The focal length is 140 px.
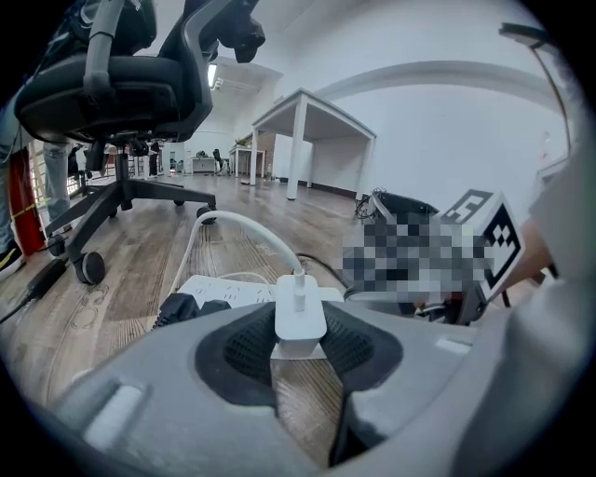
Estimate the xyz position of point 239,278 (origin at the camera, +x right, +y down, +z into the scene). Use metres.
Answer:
(-0.100, 0.074, 0.232)

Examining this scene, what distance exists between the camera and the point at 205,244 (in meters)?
0.321

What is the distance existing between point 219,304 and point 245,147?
3.896 meters

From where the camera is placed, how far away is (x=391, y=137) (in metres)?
1.073

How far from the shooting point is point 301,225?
1.724ft

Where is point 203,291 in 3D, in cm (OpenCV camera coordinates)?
(-12.5, 7.4, 16.2)

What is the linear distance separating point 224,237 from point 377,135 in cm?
171.0

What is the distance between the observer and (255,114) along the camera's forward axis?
3.195 metres

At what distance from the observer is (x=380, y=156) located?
1.225 meters

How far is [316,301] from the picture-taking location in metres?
0.094

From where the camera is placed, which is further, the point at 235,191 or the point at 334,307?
the point at 235,191

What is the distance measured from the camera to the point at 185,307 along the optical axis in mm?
115

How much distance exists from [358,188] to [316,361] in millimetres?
1671

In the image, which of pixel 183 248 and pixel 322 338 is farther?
pixel 183 248

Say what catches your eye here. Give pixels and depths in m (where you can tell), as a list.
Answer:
- strip (228,292): 0.171 m
- office chair (121,94)
- white charger (300,311): 0.086 m

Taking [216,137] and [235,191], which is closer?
[235,191]

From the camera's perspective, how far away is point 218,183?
1689 mm

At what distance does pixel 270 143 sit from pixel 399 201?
3.452 m
